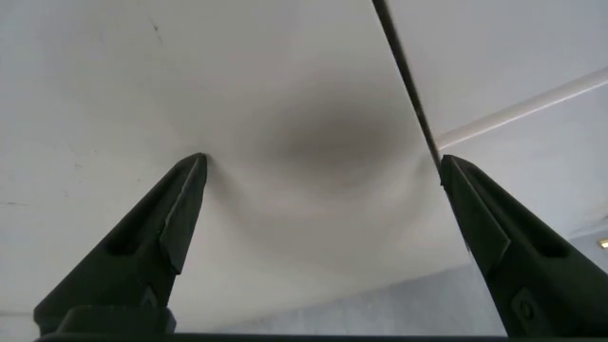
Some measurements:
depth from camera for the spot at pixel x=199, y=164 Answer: 14.1cm
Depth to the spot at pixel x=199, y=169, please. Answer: 13.9cm
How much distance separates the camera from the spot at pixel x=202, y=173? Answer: 13.9cm
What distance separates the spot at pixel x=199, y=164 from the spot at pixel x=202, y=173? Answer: 0.5cm
